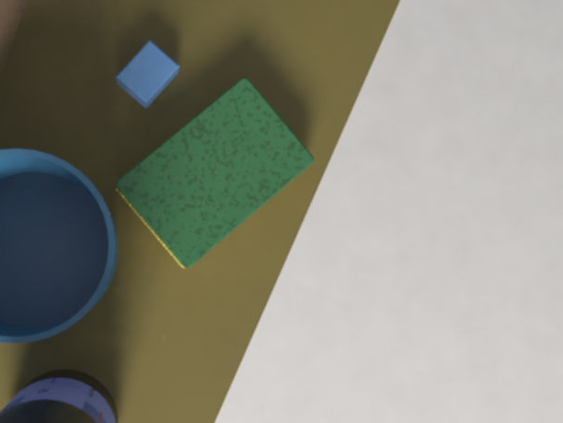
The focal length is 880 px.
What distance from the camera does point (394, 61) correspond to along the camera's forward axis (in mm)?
1449

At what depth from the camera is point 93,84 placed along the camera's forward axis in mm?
500

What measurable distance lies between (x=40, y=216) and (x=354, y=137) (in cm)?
98.5

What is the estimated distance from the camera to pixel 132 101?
50.2cm

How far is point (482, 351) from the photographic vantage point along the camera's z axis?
1442 millimetres

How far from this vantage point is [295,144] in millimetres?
490

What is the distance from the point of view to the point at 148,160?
0.476 m

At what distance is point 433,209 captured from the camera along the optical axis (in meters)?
1.444

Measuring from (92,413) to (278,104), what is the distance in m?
0.216

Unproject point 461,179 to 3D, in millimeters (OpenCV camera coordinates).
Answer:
(295, -53, 1455)

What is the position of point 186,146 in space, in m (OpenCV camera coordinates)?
(-0.052, -0.035, 0.480)

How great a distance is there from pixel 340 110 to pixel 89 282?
177 mm

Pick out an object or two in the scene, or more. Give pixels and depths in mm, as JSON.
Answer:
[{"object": "sponge", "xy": [213, 172], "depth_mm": 481}, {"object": "mug", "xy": [12, 252], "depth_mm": 482}, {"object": "block", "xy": [147, 74], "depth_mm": 486}]

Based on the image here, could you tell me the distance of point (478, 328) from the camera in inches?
56.83
